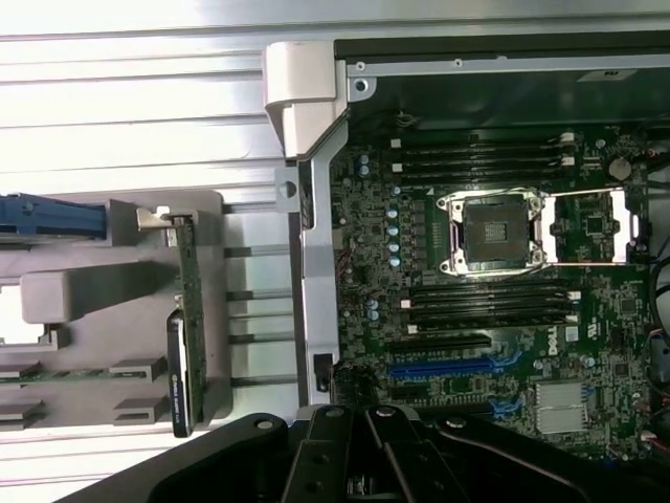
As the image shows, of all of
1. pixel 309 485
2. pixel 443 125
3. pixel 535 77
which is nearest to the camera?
pixel 309 485

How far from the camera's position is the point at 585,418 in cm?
36.6

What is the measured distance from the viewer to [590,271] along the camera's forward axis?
14.41 inches

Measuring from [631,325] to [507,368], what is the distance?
0.397ft

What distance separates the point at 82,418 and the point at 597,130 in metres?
0.528

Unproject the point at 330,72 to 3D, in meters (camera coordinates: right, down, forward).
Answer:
(-0.002, -0.092, 0.205)

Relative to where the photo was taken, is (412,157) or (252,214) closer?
(412,157)

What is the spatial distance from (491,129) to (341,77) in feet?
0.653

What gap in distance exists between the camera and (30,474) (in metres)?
0.378

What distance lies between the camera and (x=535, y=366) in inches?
14.38

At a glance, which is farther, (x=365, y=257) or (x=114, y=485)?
(x=365, y=257)

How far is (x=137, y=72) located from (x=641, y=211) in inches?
18.50

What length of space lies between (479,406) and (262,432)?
32.1cm

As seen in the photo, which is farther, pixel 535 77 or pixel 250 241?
pixel 250 241

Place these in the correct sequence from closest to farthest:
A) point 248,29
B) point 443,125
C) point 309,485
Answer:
1. point 309,485
2. point 443,125
3. point 248,29

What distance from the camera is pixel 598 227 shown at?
14.35 inches

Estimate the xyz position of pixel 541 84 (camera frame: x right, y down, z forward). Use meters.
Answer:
(0.119, -0.099, 0.235)

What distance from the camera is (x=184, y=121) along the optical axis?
1.218ft

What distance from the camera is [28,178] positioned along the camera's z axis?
1.213 feet

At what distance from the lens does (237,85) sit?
37.1 cm

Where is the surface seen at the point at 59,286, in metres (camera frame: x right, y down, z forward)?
(-0.154, 0.017, 0.229)

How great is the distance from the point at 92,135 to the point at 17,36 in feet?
0.362

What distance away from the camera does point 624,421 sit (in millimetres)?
373
